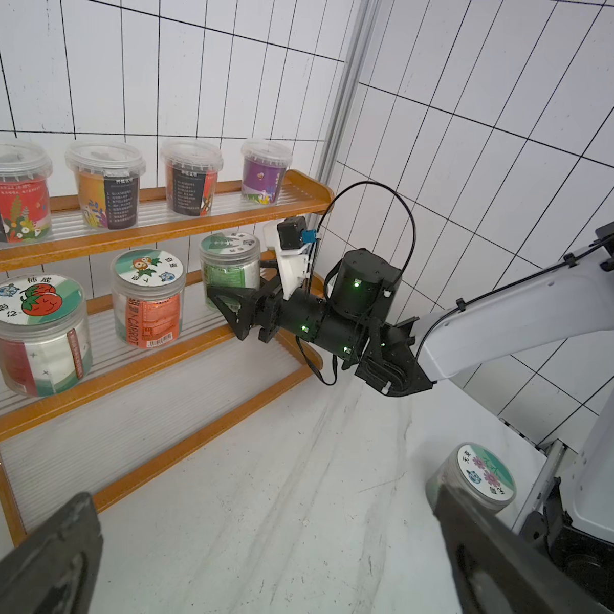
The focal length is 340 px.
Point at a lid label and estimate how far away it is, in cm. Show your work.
Pixel: (147, 267)
Endpoints: (115, 268), (183, 268)
Size in the image = 183 - 115 = 68 px
Actual size ~ 7.3 cm
Distance from the camera = focal length * actual size / size in the image = 340 * 7.3 / 68 = 36.5 cm
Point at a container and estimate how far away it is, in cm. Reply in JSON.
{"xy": [34, 310], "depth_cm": 30.9}
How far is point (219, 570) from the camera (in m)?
0.390
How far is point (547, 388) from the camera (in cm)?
65.3
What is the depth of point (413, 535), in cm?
46.6
